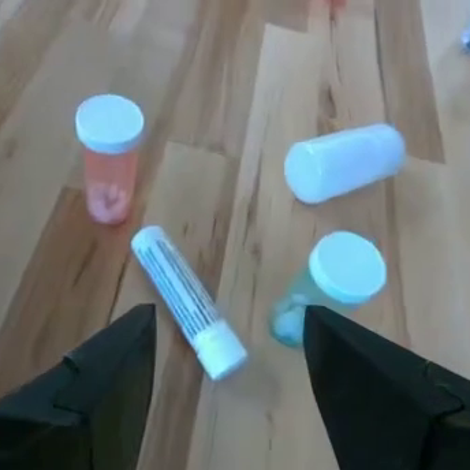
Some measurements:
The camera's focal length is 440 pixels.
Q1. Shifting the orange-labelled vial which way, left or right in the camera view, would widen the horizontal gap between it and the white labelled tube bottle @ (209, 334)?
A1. Left

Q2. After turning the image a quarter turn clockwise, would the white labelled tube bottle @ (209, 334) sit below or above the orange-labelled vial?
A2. Below

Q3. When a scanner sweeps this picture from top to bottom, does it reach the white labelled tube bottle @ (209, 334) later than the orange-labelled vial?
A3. Yes

